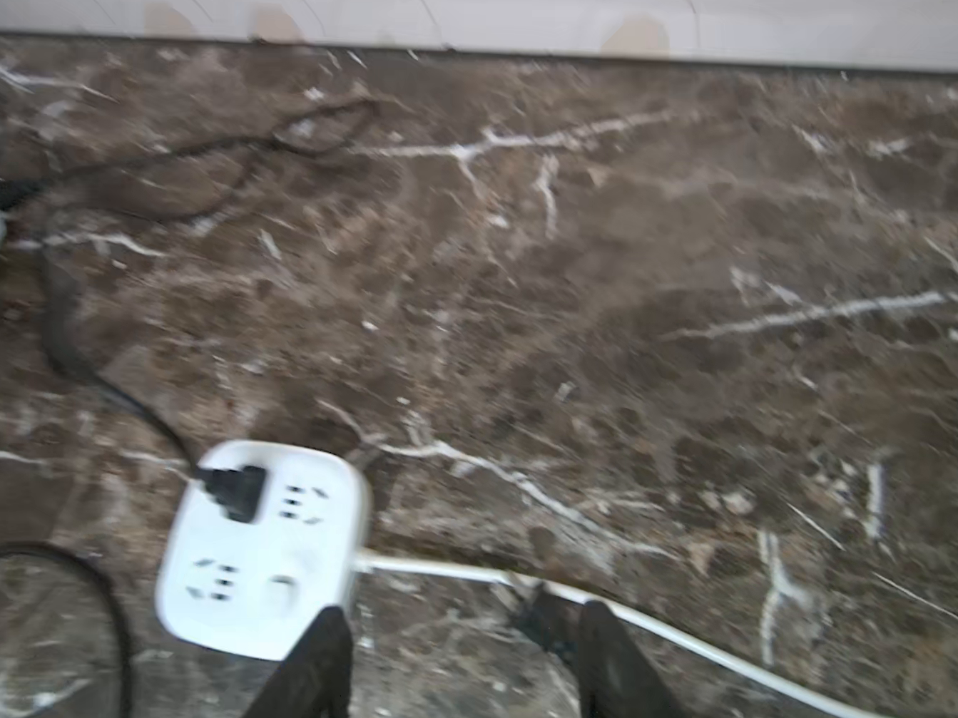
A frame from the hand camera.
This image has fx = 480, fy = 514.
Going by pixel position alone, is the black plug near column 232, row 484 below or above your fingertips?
The black plug near column 232, row 484 appears above the fingertips in the picture.
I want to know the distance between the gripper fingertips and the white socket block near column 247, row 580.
I estimate 19.7 centimetres.
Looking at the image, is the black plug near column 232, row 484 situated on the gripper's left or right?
left
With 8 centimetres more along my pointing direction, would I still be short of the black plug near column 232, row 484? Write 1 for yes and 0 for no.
1
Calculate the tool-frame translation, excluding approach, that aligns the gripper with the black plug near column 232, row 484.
The in-plane displacement from the gripper axis to the black plug near column 232, row 484 amounts to 12.5 centimetres left and 8.4 centimetres down.
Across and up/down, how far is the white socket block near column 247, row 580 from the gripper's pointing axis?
It's 11.2 centimetres left and 11.8 centimetres down in the gripper's frame.
